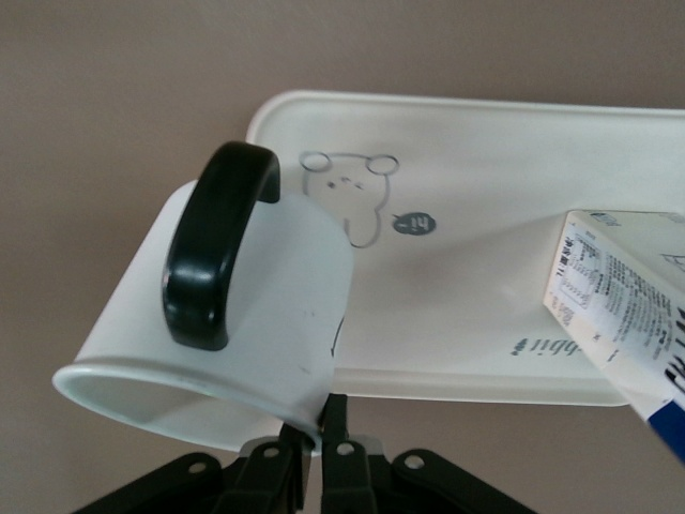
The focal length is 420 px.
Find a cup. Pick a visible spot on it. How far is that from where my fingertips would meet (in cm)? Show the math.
Where the fingertips would meet: pixel (319, 418), depth ≈ 16.4 cm
Cup: pixel (225, 311), depth ≈ 10.5 cm
Forward = object depth - fingertip depth = 10.5 - 16.4 = -5.9 cm
Right of the fingertips ≈ -2.0 cm
Down from the fingertips ≈ -5.0 cm
Straight-line distance = sqrt(forward^2 + right^2 + down^2) = sqrt((-5.9)^2 + (-2.0)^2 + (-5.0)^2) = 8.0 cm
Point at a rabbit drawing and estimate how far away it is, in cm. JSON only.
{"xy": [347, 192], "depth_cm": 26.5}
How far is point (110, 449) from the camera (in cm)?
37.7
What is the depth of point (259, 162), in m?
0.116
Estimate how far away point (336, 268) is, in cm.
16.0
